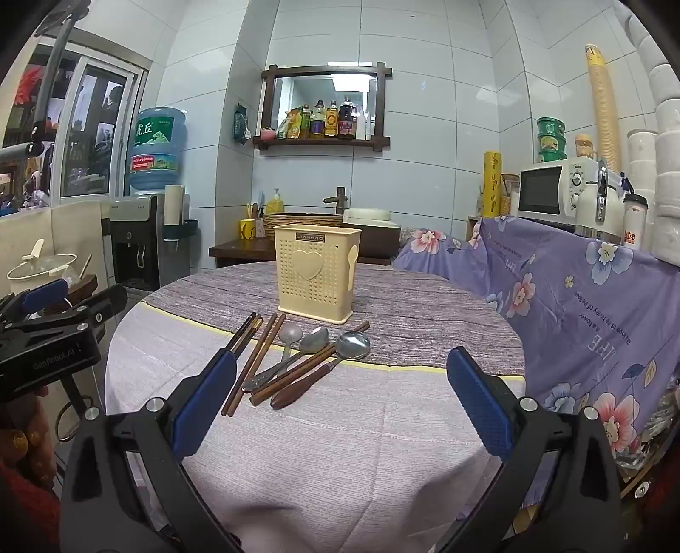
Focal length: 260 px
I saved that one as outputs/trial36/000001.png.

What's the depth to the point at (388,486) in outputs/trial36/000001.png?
151 mm
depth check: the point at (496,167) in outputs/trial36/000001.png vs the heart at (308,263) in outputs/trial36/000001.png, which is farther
The point at (496,167) in outputs/trial36/000001.png
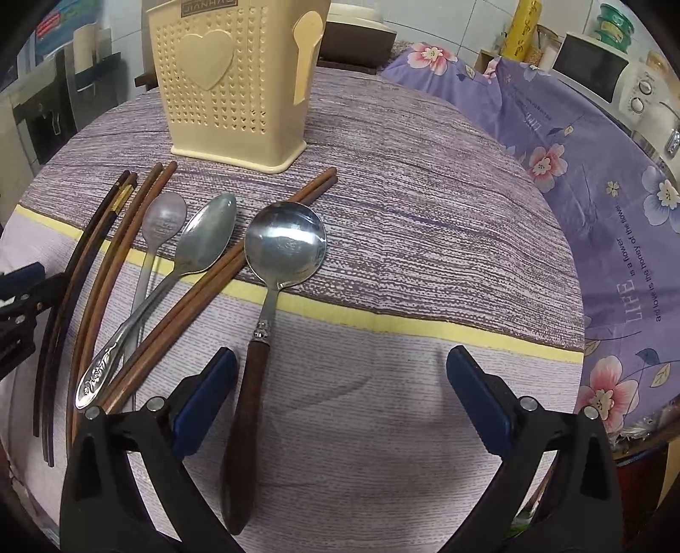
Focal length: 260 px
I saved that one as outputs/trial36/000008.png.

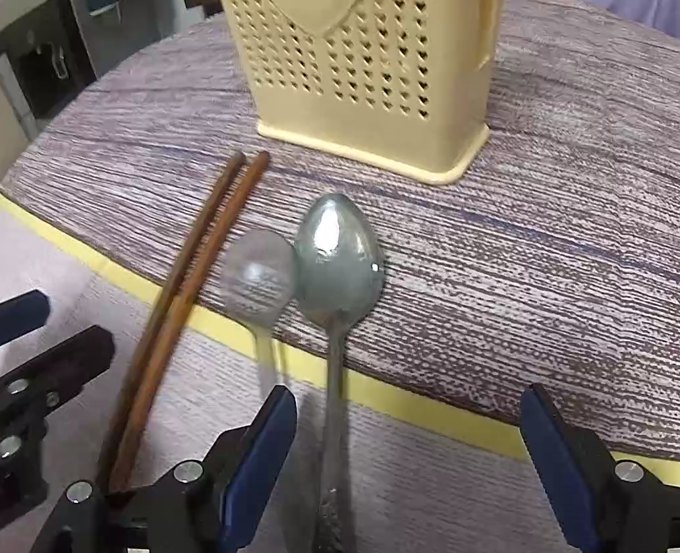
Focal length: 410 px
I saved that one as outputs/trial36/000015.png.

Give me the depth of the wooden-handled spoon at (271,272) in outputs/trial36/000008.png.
135 mm
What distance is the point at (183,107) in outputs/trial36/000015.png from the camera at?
288 mm
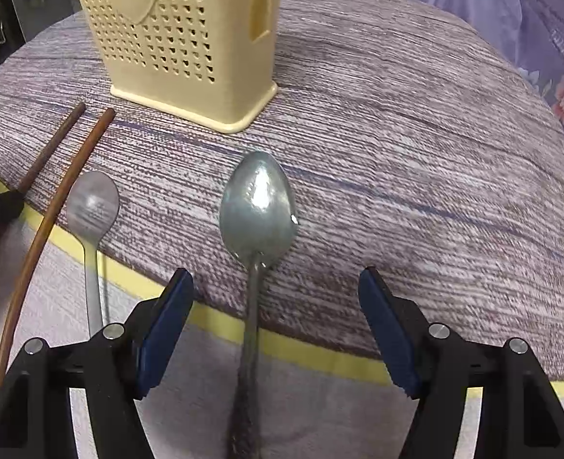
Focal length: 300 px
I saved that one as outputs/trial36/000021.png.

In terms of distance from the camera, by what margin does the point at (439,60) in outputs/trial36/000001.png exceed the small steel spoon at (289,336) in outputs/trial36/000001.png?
757 mm
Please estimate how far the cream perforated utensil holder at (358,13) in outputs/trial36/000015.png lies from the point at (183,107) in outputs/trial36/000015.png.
200 mm
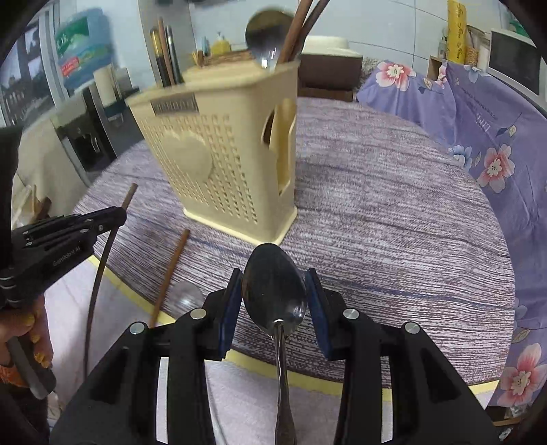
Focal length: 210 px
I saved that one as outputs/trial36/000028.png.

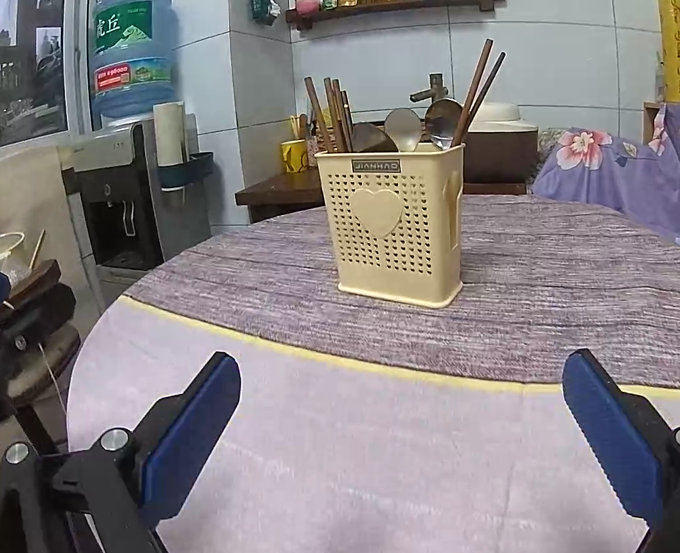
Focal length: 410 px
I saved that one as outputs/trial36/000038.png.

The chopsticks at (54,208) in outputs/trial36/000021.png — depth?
141 mm
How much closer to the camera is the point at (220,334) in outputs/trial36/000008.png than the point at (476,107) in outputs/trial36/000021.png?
86 mm
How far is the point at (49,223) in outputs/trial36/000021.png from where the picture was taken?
137 mm
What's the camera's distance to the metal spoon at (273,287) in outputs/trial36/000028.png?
97 mm
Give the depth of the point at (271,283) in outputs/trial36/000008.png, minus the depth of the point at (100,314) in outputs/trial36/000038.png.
-1084 mm
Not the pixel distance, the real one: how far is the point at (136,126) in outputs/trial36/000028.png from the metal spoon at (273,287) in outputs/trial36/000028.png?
1084 mm
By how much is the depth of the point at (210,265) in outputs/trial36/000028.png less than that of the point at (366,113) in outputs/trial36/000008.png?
102 mm
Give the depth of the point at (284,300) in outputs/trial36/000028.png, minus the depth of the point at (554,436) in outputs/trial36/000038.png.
-122 mm
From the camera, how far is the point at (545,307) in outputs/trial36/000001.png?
592 mm
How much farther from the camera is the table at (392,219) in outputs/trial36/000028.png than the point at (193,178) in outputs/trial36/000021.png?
49 mm
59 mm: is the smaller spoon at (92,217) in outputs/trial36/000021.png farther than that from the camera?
Yes
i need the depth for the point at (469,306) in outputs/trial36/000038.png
386 mm
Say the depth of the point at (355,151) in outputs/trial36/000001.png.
1349 mm
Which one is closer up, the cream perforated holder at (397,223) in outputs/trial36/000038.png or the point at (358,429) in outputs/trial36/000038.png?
The point at (358,429) in outputs/trial36/000038.png
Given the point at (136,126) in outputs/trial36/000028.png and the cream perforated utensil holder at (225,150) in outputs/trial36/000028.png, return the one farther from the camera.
The point at (136,126) in outputs/trial36/000028.png
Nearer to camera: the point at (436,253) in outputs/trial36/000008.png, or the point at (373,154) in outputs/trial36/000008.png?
The point at (436,253) in outputs/trial36/000008.png
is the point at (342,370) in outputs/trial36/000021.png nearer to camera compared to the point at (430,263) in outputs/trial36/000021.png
Yes
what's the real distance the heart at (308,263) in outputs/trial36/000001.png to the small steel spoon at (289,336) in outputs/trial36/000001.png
127 mm
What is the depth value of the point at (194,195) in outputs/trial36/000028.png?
203 mm
